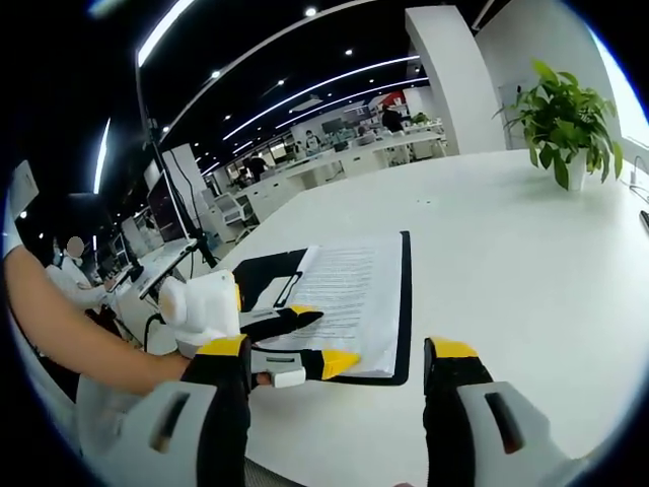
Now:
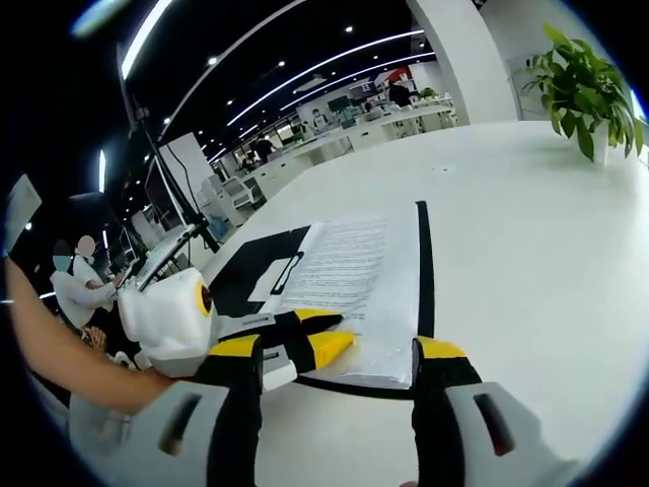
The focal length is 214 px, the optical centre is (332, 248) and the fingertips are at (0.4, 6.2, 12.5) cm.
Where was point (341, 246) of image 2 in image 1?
[334, 267]
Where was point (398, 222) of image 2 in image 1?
[384, 249]
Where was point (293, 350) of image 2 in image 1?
[306, 358]
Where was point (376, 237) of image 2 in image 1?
[365, 261]
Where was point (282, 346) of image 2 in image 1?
[298, 354]
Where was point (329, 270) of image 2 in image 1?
[325, 287]
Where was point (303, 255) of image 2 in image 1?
[302, 274]
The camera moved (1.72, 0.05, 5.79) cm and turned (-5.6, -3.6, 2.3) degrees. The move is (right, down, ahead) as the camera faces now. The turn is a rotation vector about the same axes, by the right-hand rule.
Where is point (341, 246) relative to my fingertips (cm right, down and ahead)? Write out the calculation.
Same point in image 1: (334, 267)
Lens distortion: small
With the camera's turn undone = (334, 267) rotated by (5.6, 3.6, -2.3) degrees = (348, 246)
Shift in x = 348 - 341 = 7 px, too small to triangulate
Depth: about 33.3 cm
Right of the camera = (x - centre x) * depth / focal length = (341 - 332) * 33.3 / 214 = 1.4 cm
Down from the camera = (y - centre y) * depth / focal length = (246 - 248) * 33.3 / 214 = -0.3 cm
From the fingertips = (right, down, depth) - fingertips = (1.4, -0.3, 33.3) - (0.4, 6.2, 12.5) = (1.0, -6.5, 20.8) cm
Would the fingertips close on that exact spot? no
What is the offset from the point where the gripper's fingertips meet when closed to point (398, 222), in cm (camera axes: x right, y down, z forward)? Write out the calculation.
Same point in image 1: (384, 249)
Lens distortion: small
With the camera's turn undone = (384, 249) rotated by (5.6, 3.6, -2.3) degrees = (398, 225)
Shift in y = 225 - 222 = 3 px, too small to triangulate
Depth: about 32.3 cm
Right of the camera: about 10.2 cm
Down from the camera: about -4.0 cm
From the fingertips = (right, down, depth) - fingertips = (10.2, -4.0, 32.3) - (0.4, 6.2, 12.5) = (9.8, -10.2, 19.8) cm
Would the fingertips close on that exact spot? no
